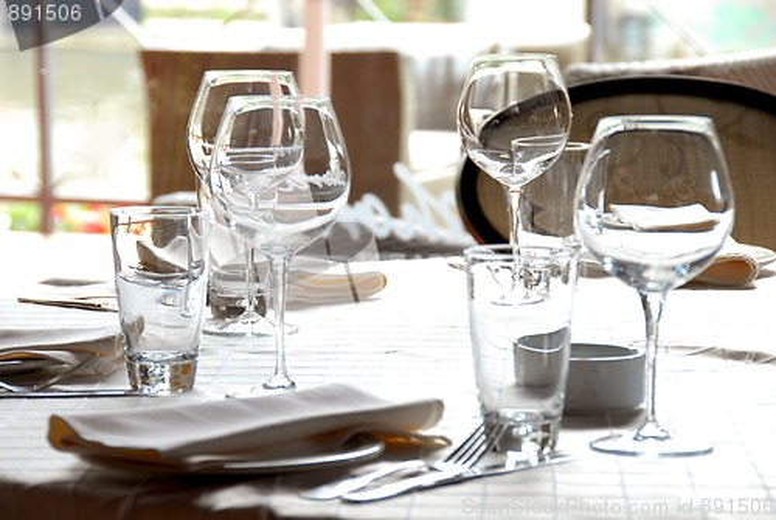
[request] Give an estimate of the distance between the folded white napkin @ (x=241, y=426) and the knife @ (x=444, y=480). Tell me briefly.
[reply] Close to 0.4 feet.
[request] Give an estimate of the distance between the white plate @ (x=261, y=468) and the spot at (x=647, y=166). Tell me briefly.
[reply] Close to 1.0 feet.
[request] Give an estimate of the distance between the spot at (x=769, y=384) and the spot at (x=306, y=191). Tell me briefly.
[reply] Close to 1.1 feet.
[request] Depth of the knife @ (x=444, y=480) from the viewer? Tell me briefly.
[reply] Roughly 3.8 feet from the viewpoint.
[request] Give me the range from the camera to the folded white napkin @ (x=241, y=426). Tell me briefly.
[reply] About 3.9 feet.
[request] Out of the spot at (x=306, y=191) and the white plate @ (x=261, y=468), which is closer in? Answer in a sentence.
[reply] The nearer one is the white plate @ (x=261, y=468).
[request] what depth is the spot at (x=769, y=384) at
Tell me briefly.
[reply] Estimated at 4.6 feet.
